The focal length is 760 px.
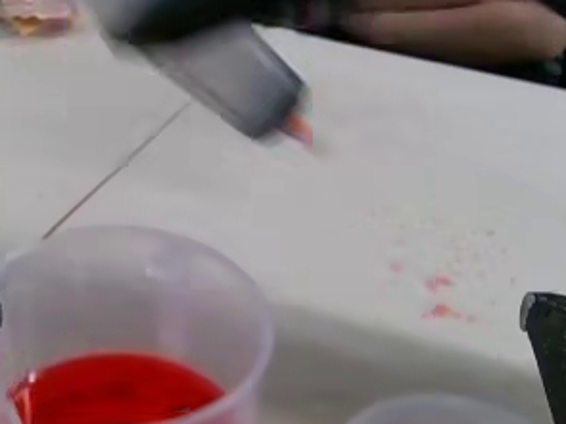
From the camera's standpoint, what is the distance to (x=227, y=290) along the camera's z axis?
0.836 feet

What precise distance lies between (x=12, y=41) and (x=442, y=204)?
391mm

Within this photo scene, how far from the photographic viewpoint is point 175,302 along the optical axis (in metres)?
0.26

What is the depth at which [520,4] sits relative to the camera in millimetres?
995

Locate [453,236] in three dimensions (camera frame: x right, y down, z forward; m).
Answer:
(0.103, 0.016, 0.479)

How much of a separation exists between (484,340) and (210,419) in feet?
0.77

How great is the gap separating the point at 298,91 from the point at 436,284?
0.606ft

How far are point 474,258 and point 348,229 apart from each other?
7.5cm

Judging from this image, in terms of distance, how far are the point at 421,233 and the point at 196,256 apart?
0.25 m

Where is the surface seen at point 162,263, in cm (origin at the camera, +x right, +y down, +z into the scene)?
(-4.2, 1.8, 25.8)

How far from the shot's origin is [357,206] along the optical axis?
0.49 m

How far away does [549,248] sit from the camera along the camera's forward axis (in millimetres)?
486

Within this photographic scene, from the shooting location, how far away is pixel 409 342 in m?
0.39

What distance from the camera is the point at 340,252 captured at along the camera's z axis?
1.455 feet

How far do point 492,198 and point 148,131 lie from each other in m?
0.24

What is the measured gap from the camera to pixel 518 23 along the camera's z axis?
995mm

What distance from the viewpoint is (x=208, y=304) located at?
25.9 centimetres

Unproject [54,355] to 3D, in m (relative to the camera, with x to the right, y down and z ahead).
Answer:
(-0.082, 0.052, 0.264)
